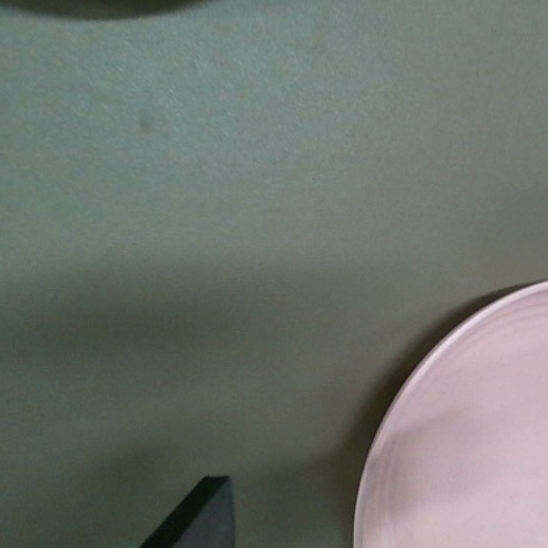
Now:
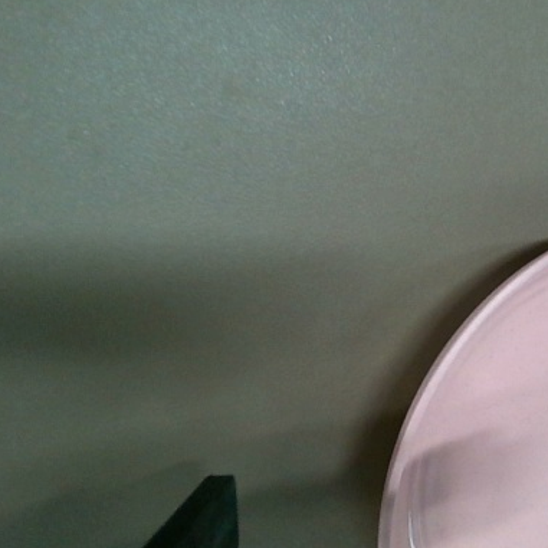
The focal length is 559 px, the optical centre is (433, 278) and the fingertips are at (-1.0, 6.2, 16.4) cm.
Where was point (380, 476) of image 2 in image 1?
[361, 461]
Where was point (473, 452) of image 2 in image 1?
[441, 444]
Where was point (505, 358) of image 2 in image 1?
[466, 372]
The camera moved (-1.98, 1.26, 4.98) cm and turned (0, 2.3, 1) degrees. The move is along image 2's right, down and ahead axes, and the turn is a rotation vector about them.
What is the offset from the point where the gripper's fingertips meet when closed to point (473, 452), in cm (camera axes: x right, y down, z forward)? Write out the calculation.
Match in image 1: (441, 444)
Lens distortion: small
With the camera's turn undone = (441, 444) rotated by (0, -2.3, -1) degrees = (421, 444)
Disparity in x = 421 − 473 = -52 px
Pixels from centre = 421 − 433 = -12 px
Depth = (focal length × move right − pixels from centre × move ahead) ÷ disparity = (559 × (-1.98) − (-12) × 4.98) ÷ (-52) = (-1106.82 − (-59.76)) ÷ (-52) = -1047.06 ÷ (-52) = 20.1 cm
Right of the camera = (x − centre x) × depth ÷ focal length = (473 − 433) × 20.1 ÷ 559 = 1.4 cm
Down from the camera = (y − centre y) × depth ÷ focal length = (452 − 278) × 20.1 ÷ 559 = 6.3 cm
Offset = (right, down, depth) − fingertips = (1.4, 6.3, 20.1) − (-1.0, 6.2, 16.4) = (2.4, 0.1, 3.7) cm
Between the fingers? no
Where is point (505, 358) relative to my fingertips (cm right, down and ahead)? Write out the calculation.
Match in image 1: (466, 372)
Lens distortion: small
With the camera's turn undone = (466, 372) rotated by (0, -2.3, -1) degrees = (445, 371)
Disparity in x = 445 − 505 = -60 px
Pixels from centre = 445 − 433 = 12 px
Depth = (focal length × move right − pixels from centre × move ahead) ÷ disparity = (559 × (-1.98) − 12 × 4.98) ÷ (-60) = (-1106.82 − 59.76) ÷ (-60) = -1166.58 ÷ (-60) = 19.4 cm
Right of the camera = (x − centre x) × depth ÷ focal length = (505 − 433) × 19.4 ÷ 559 = 2.5 cm
Down from the camera = (y − centre y) × depth ÷ focal length = (358 − 278) × 19.4 ÷ 559 = 2.8 cm
Offset = (right, down, depth) − fingertips = (2.5, 2.8, 19.4) − (-1.0, 6.2, 16.4) = (3.5, -3.4, 3.0) cm
Between the fingers? no
